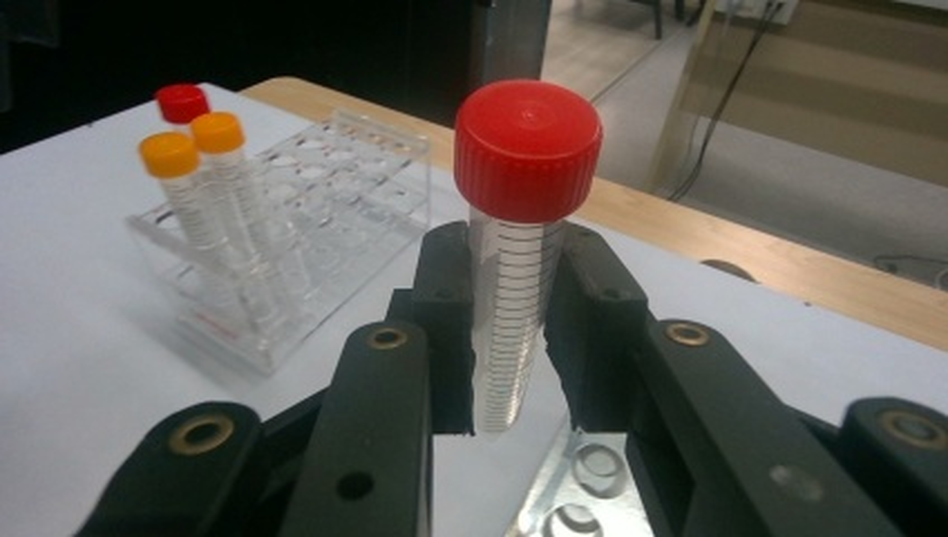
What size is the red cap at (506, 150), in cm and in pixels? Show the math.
Physical size ≈ 1.8 cm
Edge pixels: (457, 148), (598, 155)
Apparent size = √((598 − 457)² + (155 − 148)²) = 141 px
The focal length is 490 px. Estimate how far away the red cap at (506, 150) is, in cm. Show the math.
Distance = focal length × physical size / apparent size = 490 × 1.8 / 141 = 6.3 cm
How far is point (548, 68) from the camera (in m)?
2.502
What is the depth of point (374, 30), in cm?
131.2
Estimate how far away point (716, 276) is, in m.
0.341
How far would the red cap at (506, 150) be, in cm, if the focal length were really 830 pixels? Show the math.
Distance = focal length × physical size / apparent size = 830 × 1.8 / 141 = 10.6 cm
